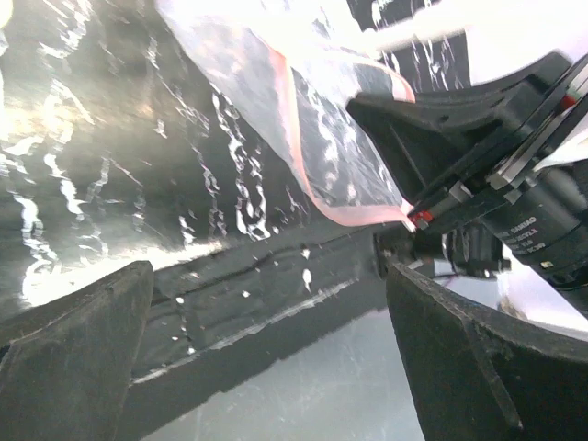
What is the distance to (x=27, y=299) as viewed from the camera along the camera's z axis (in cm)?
30.9

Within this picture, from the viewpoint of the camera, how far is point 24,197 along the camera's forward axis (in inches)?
12.04

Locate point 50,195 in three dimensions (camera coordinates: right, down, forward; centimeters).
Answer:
(-20.2, -2.1, 31.7)

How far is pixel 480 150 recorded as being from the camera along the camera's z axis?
18.7 cm

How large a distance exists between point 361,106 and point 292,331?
1.025 ft

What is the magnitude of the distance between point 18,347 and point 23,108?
0.307 m

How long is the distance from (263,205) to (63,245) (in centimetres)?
20.8

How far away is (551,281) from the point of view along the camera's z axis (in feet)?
0.683

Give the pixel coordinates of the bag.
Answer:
(322, 147)

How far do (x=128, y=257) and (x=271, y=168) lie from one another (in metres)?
0.187

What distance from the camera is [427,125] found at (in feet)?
0.695

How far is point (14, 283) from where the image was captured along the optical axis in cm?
30.3

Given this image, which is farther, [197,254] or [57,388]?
[197,254]

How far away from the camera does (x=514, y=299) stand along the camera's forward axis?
2.608 feet

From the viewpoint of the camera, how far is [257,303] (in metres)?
0.453

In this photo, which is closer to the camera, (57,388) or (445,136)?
(57,388)

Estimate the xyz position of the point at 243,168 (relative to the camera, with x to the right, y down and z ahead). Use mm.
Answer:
(-55, -57, 436)

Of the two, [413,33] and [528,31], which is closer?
[413,33]
